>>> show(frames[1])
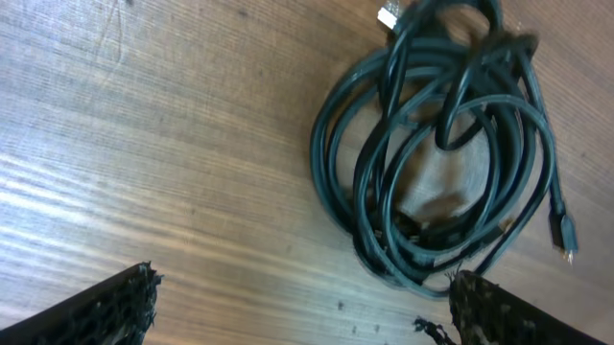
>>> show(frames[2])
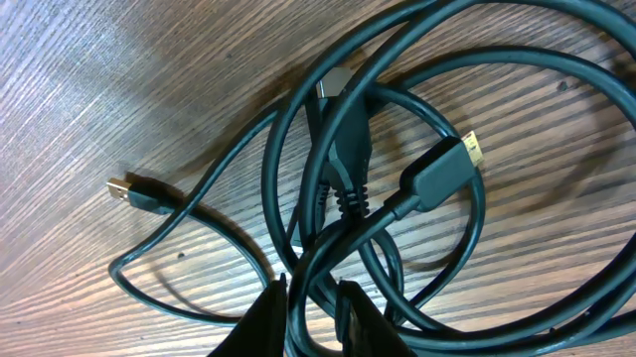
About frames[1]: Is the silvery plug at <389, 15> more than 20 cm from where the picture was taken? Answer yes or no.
no

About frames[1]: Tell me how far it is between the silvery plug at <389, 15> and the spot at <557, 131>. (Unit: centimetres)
approx. 15 cm

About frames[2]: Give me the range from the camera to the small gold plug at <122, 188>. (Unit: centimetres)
approx. 17 cm

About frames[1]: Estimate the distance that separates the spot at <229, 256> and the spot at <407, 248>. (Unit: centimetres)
approx. 10 cm

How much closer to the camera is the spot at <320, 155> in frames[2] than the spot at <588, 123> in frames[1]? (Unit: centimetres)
12 cm

